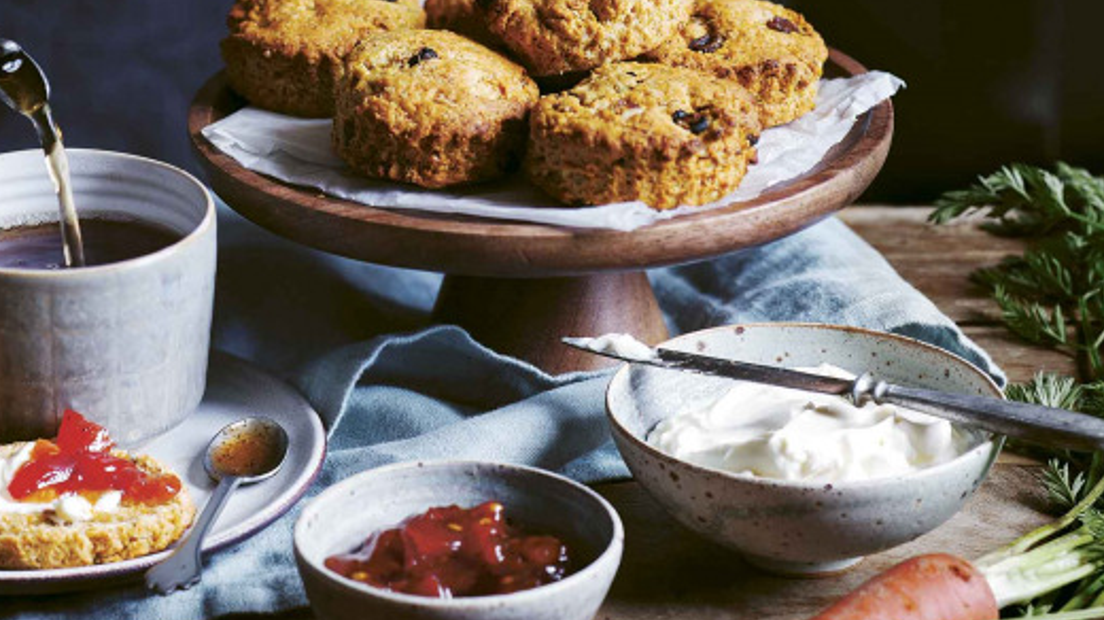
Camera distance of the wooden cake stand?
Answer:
0.870 m
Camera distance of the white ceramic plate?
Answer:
0.873 m
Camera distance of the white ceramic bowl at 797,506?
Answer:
0.795 m
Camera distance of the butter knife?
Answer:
0.823 m
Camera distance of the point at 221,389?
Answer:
0.907 m
